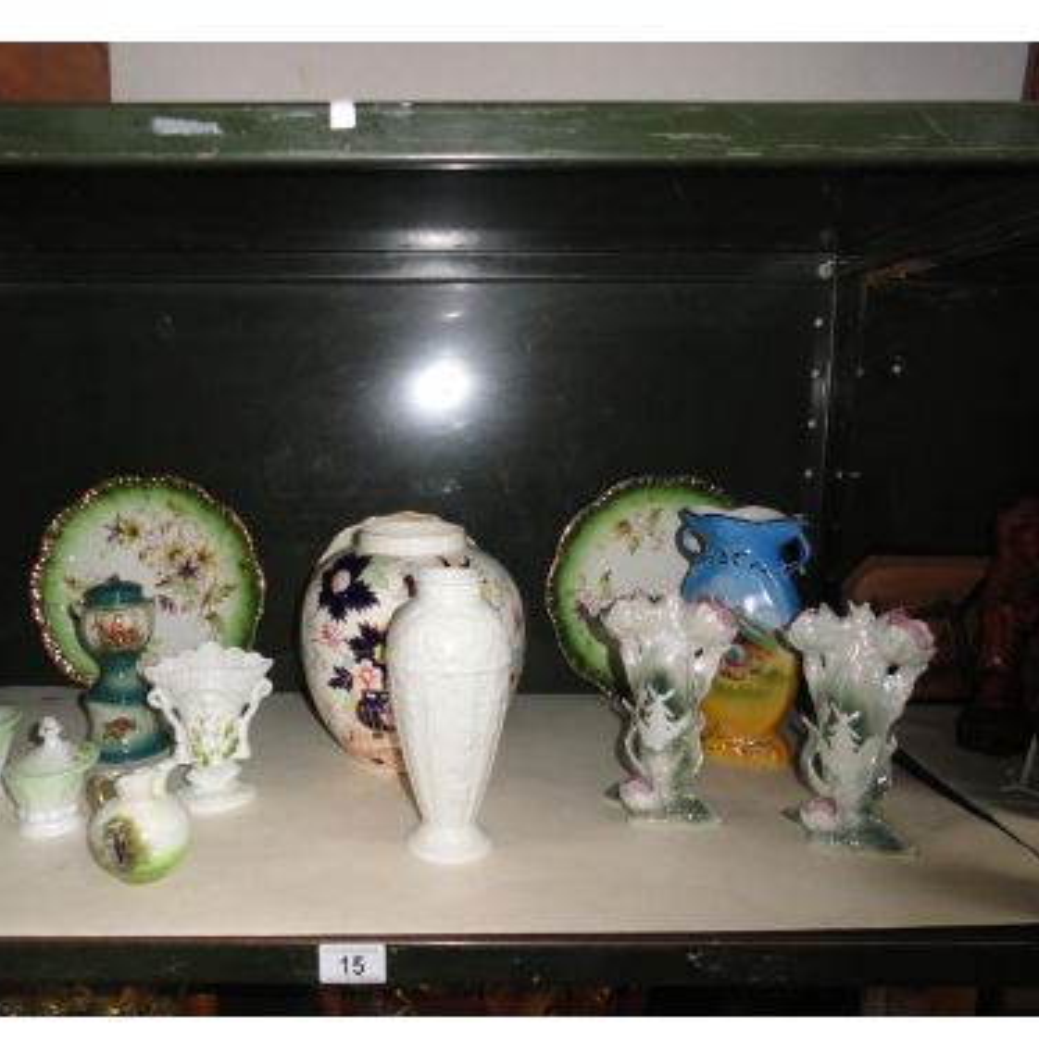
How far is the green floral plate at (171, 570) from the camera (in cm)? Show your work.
Edge pixels: (28, 582), (265, 582)
Real span: about 29.4 cm
Span in pixels = 265 - 28 = 237 px
Focal length: about 960 px
Distance = focal length * real span / span in pixels = 960 * 29.4 / 237 = 119.1 cm
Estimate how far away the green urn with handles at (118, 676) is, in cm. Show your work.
Edge pixels: (110, 577), (130, 765)
Real span: about 19.9 cm
Span in pixels = sqrt((130 - 110)^2 + (765 - 577)^2) = 189 px
Distance = focal length * real span / span in pixels = 960 * 19.9 / 189 = 101.1 cm
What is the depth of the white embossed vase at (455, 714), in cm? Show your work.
Edge pixels: (448, 566), (448, 864)
Real span: about 24.5 cm
Span in pixels = 864 - 566 = 298 px
Distance = focal length * real span / span in pixels = 960 * 24.5 / 298 = 78.9 cm
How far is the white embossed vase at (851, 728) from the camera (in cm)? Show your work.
Edge pixels: (867, 603), (828, 841)
Real span: about 20.9 cm
Span in pixels = sqrt((867 - 828)^2 + (841 - 603)^2) = 241 px
Distance = focal length * real span / span in pixels = 960 * 20.9 / 241 = 83.3 cm
